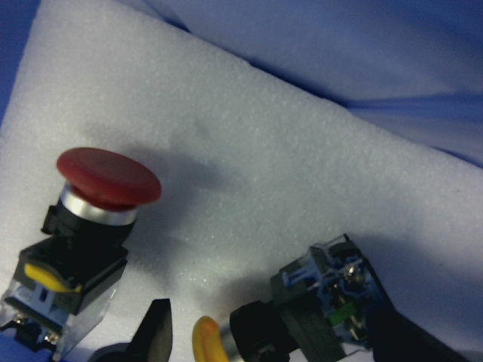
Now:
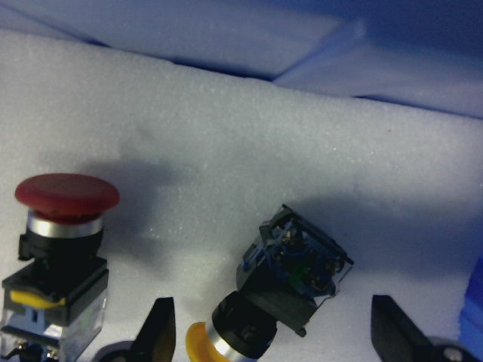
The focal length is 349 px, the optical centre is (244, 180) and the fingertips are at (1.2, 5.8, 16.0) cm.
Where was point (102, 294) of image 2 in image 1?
[114, 285]
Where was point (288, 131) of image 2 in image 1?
[352, 165]
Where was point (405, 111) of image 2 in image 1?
[480, 174]
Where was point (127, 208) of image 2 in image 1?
[163, 203]
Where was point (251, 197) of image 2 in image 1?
[294, 224]
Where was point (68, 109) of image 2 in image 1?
[128, 85]
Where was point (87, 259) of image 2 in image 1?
[111, 248]
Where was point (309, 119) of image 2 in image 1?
[377, 158]
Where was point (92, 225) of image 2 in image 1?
[126, 216]
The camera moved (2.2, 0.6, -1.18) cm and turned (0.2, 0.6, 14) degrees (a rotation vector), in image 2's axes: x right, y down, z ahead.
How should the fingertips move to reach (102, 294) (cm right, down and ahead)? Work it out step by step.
Match in image 1: (114, 285)
Lens distortion: small
With the camera's turn undone = (114, 285) rotated by (-0.2, -0.6, -14) degrees = (139, 316)
Shift in x = 139 - 102 = 37 px
Pixels from centre = 139 - 244 = -105 px
Depth = (focal length · move right - pixels from centre · move ahead) / shift = (349 · 2.2 - (-105) · (-1.18)) / 37 = (767.8 - 123.9) / 37 = 643.9 / 37 = 17.4 cm
Right of the camera = (x - centre x) · depth / focal length = (102 - 244) · 17.4 / 349 = -7.1 cm
Down from the camera = (y - centre y) · depth / focal length = (294 - 180) · 17.4 / 349 = 5.7 cm
From the fingertips = (right, down, depth) - fingertips = (-7.1, 5.7, 17.4) - (1.2, 5.8, 16.0) = (-8.3, -0.1, 1.4) cm
Between the fingers? no
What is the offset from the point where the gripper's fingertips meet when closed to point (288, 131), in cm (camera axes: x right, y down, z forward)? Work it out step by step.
Match in image 1: (352, 165)
Lens distortion: small
With the camera's turn undone = (352, 165) rotated by (-0.2, -0.6, -14) degrees = (341, 141)
Shift in x = 341 - 288 = 53 px
Pixels from centre = 341 - 244 = 97 px
Depth = (focal length · move right - pixels from centre · move ahead) / shift = (349 · 2.2 - 97 · (-1.18)) / 53 = (767.8 - (-114.46)) / 53 = 882.26 / 53 = 16.6 cm
Right of the camera = (x - centre x) · depth / focal length = (288 - 244) · 16.6 / 349 = 2.1 cm
Down from the camera = (y - centre y) · depth / focal length = (131 - 180) · 16.6 / 349 = -2.3 cm
From the fingertips = (right, down, depth) - fingertips = (2.1, -2.3, 16.6) - (1.2, 5.8, 16.0) = (0.9, -8.1, 0.6) cm
Between the fingers? no
